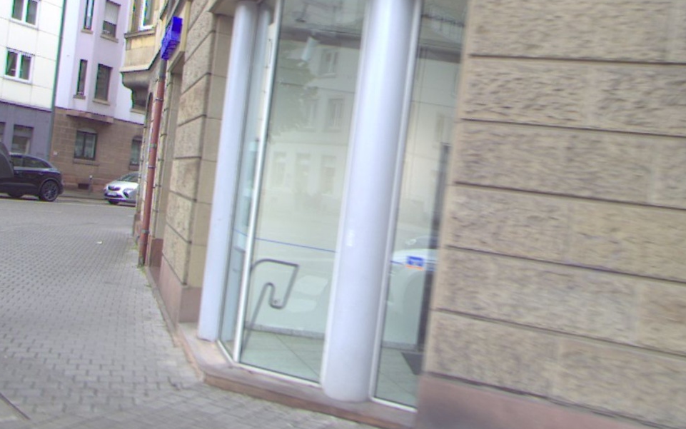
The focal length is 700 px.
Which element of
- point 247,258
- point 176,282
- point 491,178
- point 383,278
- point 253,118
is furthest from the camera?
point 176,282

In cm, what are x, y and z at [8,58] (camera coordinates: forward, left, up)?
(3412, 1573, 712)

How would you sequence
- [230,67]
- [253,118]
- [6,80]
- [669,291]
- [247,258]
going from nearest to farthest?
[669,291]
[247,258]
[253,118]
[230,67]
[6,80]

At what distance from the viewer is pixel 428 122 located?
6.95m

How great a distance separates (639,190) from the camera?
3.89 meters

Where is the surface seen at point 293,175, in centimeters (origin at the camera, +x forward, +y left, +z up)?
(697, 48, 37)

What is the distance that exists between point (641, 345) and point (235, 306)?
3378mm

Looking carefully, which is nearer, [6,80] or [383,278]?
[383,278]

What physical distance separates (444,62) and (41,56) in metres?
32.9

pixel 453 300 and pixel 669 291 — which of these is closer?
pixel 669 291

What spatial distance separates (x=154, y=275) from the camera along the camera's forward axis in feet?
34.6

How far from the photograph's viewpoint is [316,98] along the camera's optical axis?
694cm

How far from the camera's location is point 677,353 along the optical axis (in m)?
3.77

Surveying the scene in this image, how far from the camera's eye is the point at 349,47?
6.94 meters

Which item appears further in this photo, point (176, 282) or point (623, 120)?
point (176, 282)

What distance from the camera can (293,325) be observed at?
699 centimetres

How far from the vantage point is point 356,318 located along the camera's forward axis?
4.76 m

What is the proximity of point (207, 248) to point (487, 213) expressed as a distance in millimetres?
3298

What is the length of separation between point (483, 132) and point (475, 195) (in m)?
0.38

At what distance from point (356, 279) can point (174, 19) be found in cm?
566

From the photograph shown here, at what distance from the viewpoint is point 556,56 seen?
4100 mm

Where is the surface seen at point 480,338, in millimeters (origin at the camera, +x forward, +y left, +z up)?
(4254, -842, -729)

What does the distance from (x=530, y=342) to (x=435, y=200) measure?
116 inches
